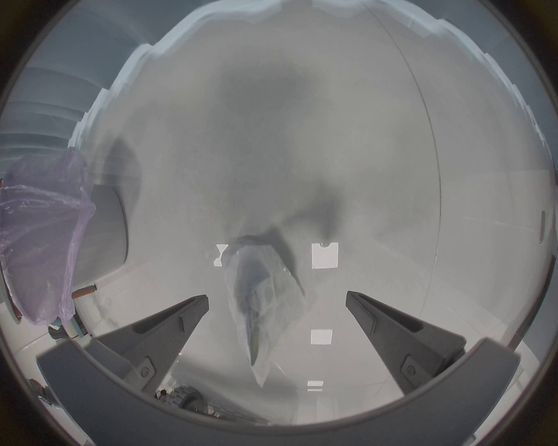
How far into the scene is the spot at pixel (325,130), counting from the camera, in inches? ~5.2 inches
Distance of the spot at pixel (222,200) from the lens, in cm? ~16.6 centimetres
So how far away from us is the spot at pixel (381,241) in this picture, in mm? ~138 millimetres
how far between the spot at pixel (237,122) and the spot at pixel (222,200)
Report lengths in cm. ~9.2 centimetres
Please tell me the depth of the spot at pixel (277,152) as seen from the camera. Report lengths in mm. ~146 millimetres
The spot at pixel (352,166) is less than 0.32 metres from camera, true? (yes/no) yes
